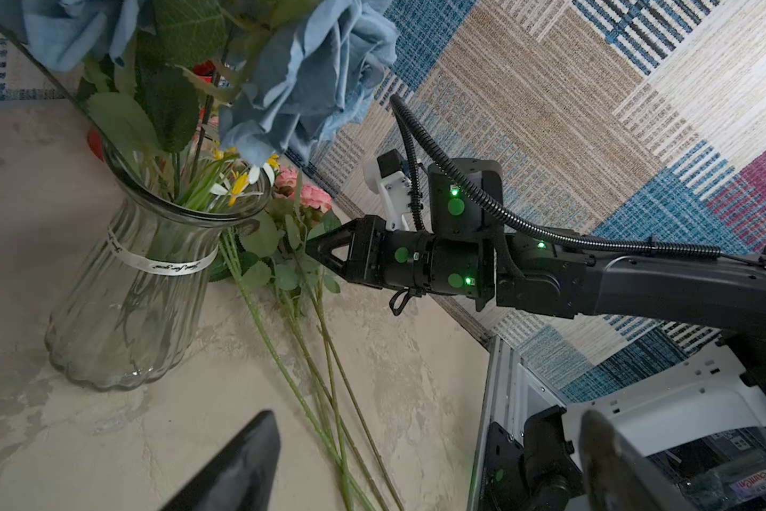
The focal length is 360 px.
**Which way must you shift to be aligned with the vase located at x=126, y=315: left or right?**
Left.

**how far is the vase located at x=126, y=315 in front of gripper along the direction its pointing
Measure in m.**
About 0.139 m.

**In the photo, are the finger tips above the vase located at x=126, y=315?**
No.

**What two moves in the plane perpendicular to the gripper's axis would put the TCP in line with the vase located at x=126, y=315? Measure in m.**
Left by 0.217 m, down by 0.079 m.

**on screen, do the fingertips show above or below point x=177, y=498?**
Above.

